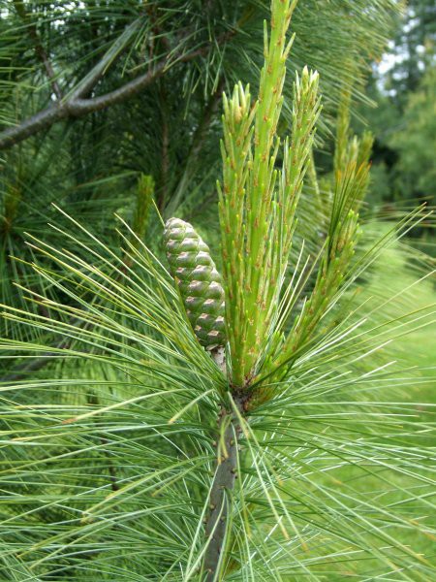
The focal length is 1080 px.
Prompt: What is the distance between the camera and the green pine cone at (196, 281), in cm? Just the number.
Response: 50.0

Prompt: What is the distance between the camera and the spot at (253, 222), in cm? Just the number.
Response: 44.9

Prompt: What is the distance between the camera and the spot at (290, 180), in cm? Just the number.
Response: 46.3

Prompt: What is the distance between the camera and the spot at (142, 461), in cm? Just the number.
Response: 51.9

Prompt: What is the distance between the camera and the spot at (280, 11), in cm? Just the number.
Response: 43.6

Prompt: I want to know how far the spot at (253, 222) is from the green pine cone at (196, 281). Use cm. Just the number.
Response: 6.2

